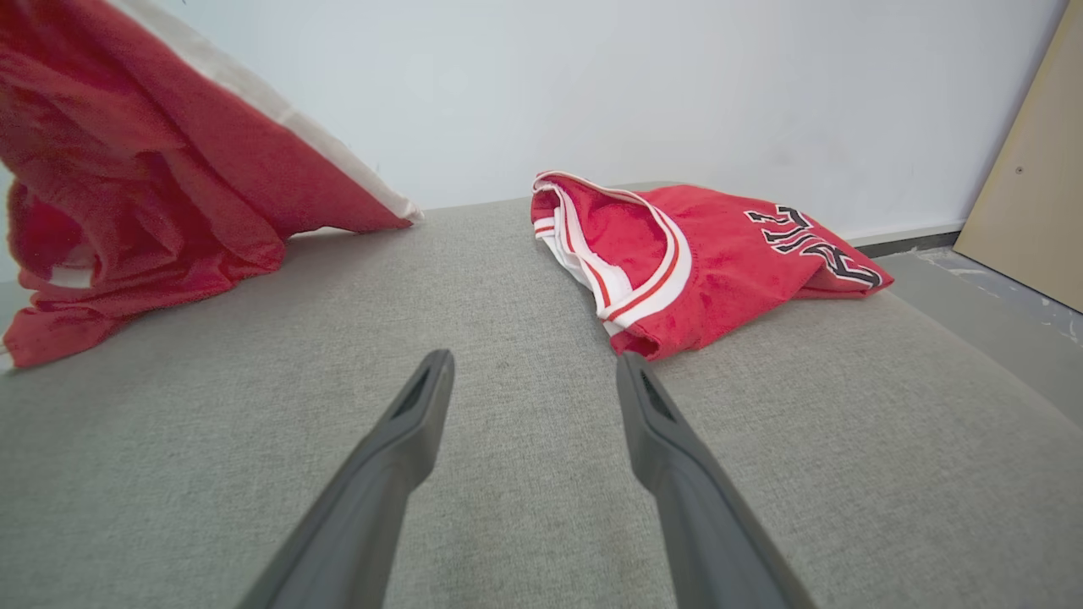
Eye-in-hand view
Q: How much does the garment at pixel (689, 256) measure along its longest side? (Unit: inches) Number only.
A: 8.3
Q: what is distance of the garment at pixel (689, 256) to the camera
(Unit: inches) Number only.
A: 9.9
